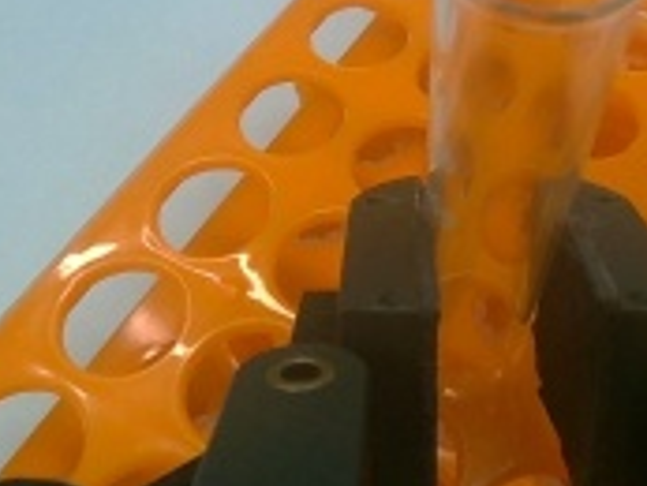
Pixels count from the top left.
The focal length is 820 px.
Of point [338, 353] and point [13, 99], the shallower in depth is point [338, 353].
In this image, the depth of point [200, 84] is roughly 220 millimeters.
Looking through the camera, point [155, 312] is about 125 millimeters away.
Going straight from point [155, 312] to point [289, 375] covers 53 millimeters.
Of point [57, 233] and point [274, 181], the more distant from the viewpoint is point [57, 233].
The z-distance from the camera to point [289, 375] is 77 millimeters.
